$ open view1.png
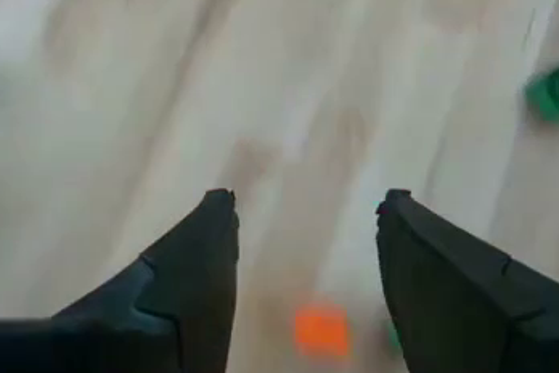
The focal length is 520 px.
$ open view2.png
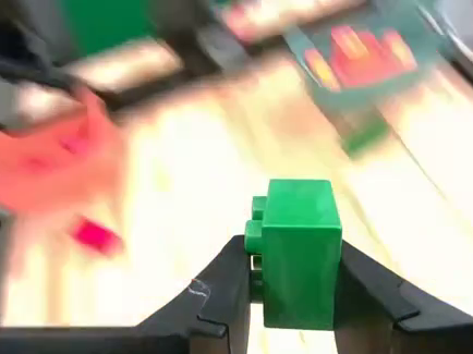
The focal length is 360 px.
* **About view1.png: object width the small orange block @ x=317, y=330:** 33 mm.
